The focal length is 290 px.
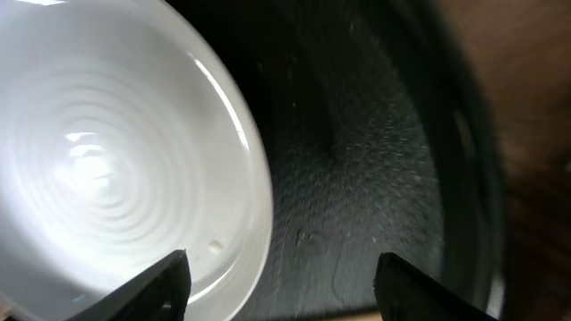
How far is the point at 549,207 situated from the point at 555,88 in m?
0.048

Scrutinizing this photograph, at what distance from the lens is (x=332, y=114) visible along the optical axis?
123 mm

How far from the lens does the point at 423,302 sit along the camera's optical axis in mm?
66

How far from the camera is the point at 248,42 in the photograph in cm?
12.1

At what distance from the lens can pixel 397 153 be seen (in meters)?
0.123

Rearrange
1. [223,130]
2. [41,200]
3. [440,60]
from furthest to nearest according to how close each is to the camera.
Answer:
[41,200] → [223,130] → [440,60]

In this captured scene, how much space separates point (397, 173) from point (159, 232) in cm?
12.3

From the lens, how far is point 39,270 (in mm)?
173

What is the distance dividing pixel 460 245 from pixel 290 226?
77 millimetres

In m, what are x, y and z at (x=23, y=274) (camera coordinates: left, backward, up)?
(0.157, -0.171, -0.069)

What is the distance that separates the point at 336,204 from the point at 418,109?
5.3cm

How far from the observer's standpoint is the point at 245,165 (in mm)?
135

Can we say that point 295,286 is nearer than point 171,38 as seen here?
No

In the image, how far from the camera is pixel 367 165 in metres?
0.127

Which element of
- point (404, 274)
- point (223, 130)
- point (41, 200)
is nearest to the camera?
point (404, 274)

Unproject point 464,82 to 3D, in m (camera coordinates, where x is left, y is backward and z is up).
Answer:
(-0.069, -0.112, 0.030)

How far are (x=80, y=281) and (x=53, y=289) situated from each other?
0.058 ft

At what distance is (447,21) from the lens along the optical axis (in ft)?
0.351

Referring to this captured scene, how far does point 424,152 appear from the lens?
0.121 metres

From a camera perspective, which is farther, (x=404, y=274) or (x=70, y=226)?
(x=70, y=226)

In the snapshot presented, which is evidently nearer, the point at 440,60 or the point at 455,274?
the point at 440,60

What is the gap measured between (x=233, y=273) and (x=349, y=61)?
118 mm

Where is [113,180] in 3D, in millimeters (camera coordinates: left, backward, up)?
(89, -149, -10)
